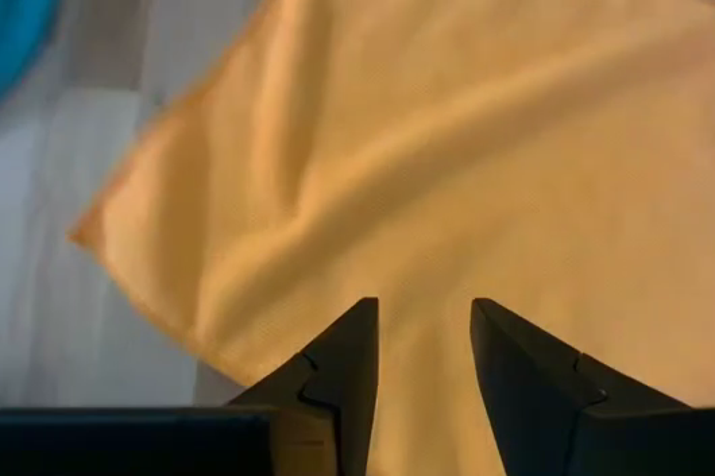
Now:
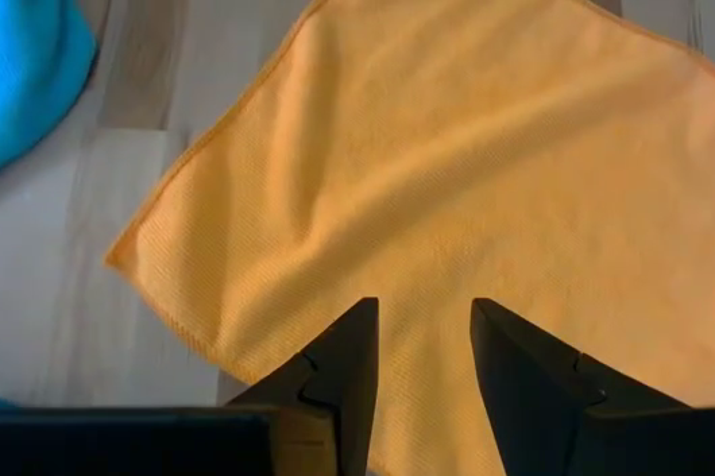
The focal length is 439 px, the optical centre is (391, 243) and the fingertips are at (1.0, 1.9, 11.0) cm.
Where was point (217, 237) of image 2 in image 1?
[195, 214]
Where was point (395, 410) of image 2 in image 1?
[391, 406]
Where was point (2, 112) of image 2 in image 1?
out of view
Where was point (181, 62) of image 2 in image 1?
[155, 14]
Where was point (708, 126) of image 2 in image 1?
out of view
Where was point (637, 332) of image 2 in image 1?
[656, 326]
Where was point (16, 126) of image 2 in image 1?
out of view
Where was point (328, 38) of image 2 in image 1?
out of view
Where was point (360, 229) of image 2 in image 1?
[354, 208]
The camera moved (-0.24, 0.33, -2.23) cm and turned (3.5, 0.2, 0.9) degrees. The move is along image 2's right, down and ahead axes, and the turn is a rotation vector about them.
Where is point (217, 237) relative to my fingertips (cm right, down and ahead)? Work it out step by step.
In image 1: (195, 214)
Lens distortion: small
Without the rotation = (195, 214) rotated by (-3.5, -0.2, -0.9) degrees = (193, 244)
Shift in x = 193 − 217 = -24 px
Pixels from centre = 193 − 391 = -198 px
Depth = (focal length × move right − pixels from centre × move ahead) ÷ shift = (439 × (-0.24) − (-198) × (-2.23)) ÷ (-24) = (-105.36 − 441.54) ÷ (-24) = -546.9 ÷ (-24) = 22.8 cm
Right of the camera = (x − centre x) × depth ÷ focal length = (217 − 391) × 22.8 ÷ 439 = -9.0 cm
Down from the camera = (y − centre y) × depth ÷ focal length = (237 − 243) × 22.8 ÷ 439 = -0.3 cm
Offset = (right, down, depth) − fingertips = (-9.0, -0.3, 22.8) − (1.0, 1.9, 11.0) = (-10.0, -2.2, 11.8) cm
Between the fingers? no
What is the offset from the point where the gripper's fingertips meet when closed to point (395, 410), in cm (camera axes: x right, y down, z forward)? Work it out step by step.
In image 1: (391, 406)
Lens distortion: small
Without the rotation = (391, 406) rotated by (-3.5, -0.2, -0.9) degrees = (392, 437)
Shift in y = 437 − 410 = 27 px
Pixels from centre = 437 − 243 = 194 px
Depth = (focal length × move down − pixels from centre × move ahead) ÷ shift = (439 × 0.33 − 194 × (-2.23)) ÷ 27 = (144.87 − (-432.62)) ÷ 27 = 577.49 ÷ 27 = 21.4 cm
Right of the camera = (x − centre x) × depth ÷ focal length = (395 − 391) × 21.4 ÷ 439 = 0.2 cm
Down from the camera = (y − centre y) × depth ÷ focal length = (410 − 243) × 21.4 ÷ 439 = 8.1 cm
Offset = (right, down, depth) − fingertips = (0.2, 8.1, 21.4) − (1.0, 1.9, 11.0) = (-0.8, 6.2, 10.4) cm
Between the fingers? no
